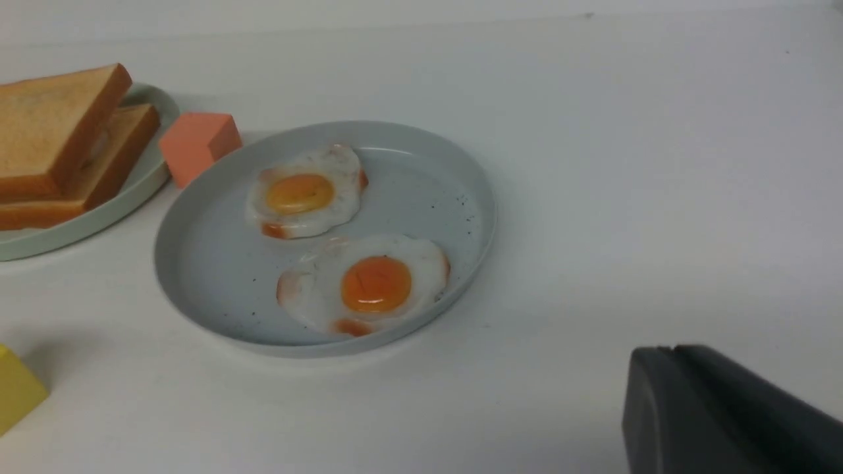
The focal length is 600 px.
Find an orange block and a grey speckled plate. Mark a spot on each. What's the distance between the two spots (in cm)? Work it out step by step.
Orange block: at (198, 147), depth ≈ 36.6 cm
Grey speckled plate: at (198, 263), depth ≈ 33.3 cm
Offset in the image plane ≈ 7.1 cm
Depth offset = 36.6 - 33.3 = 3.3 cm
Straight-line distance = √(offset in the image plane² + depth offset²) = √(7.1² + 3.3²) = 7.8 cm
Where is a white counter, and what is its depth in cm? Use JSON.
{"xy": [658, 164], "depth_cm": 38.3}
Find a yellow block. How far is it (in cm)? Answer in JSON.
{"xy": [16, 388], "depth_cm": 26.7}
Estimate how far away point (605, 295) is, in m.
0.307
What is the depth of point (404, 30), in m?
0.553
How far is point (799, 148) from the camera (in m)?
0.388
